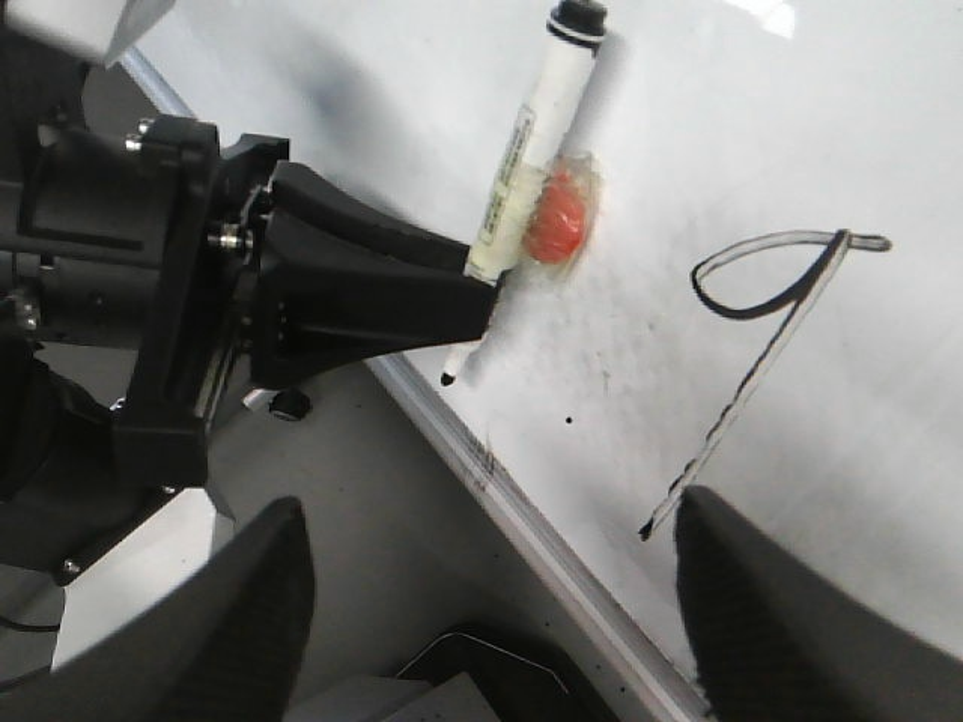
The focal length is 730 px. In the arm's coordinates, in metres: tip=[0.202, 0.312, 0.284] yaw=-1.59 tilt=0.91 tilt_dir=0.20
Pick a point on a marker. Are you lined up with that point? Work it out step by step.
Marker: at (577, 23)
Where the gripper would land if lowered vertically: (623, 663)
Error right in the picture ≈ 0.024 m, ignoring height (the point only appears left of the landing spot because of the viewpoint)
Error up in the picture ≈ 0.130 m
Picture right, in the arm's axes = (cos(yaw), sin(yaw)) = (cos(-1.59), sin(-1.59)) = (-0.019, -1.000)
Picture up, in the arm's axes = (-sin(yaw), cos(yaw)) = (1.000, -0.019)
Move = error right × picture right + error up × picture up = 0.024 × (-0.019, -1.000) + 0.130 × (1.000, -0.019) = (0.130, -0.026) m
New position = tip + move = (0.202, 0.312) + (0.130, -0.026) = (0.332, 0.286) m
Length of the move = √(0.130² + (-0.026)²) = 0.133 m
Lined up (within 0.02 m)? 0.133 ≥ 0.02, so no
